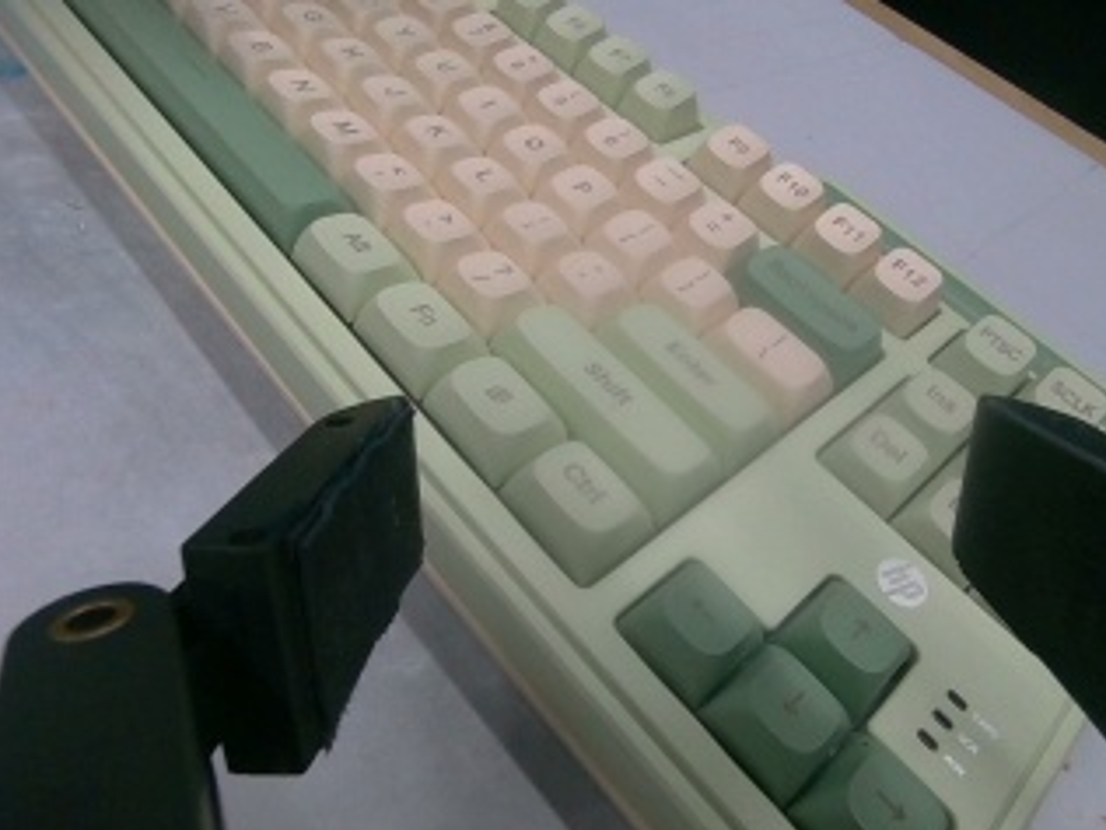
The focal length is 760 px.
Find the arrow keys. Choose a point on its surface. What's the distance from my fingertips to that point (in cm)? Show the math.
Where the fingertips would meet: pixel (688, 464), depth ≈ 11.2 cm
Arrow keys: pixel (799, 688), depth ≈ 11.6 cm
Ahead = object depth - fingertip depth = 11.6 - 11.2 = 0.4 cm
Right of the fingertips ≈ 1.7 cm
Down from the fingertips ≈ 3.5 cm
Total distance = sqrt(ahead^2 + right^2 + down^2) = sqrt(0.4^2 + 1.7^2 + 3.5^2) = 3.9 cm
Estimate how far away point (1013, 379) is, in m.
0.170
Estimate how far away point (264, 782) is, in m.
0.115
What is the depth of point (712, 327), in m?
0.167
